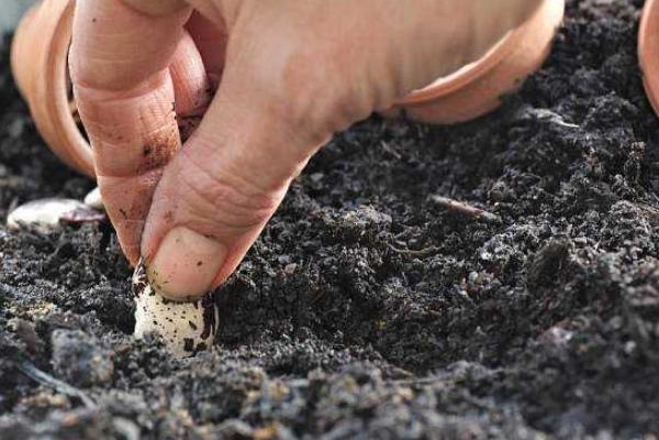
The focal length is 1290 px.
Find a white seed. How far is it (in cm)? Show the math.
Position in the image: (174, 317)
Endpoints: (133, 292), (212, 341)
Apparent span = √((212 − 133)² + (341 − 292)²) = 93 px
True span ≈ 1.8 cm
Distance = focal length × true span ÷ apparent span = 1290 × 1.8 ÷ 93 = 25.0 cm
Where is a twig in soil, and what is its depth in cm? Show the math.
Position in the image: (55, 383)
Endpoints: (19, 364), (95, 405)
Apparent span = √((95 − 19)² + (405 − 364)²) = 86 px
True span ≈ 1.5 cm
Distance = focal length × true span ÷ apparent span = 1290 × 1.5 ÷ 86 = 22.5 cm
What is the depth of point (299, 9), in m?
0.20
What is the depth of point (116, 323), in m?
0.26
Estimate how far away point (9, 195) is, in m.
0.33
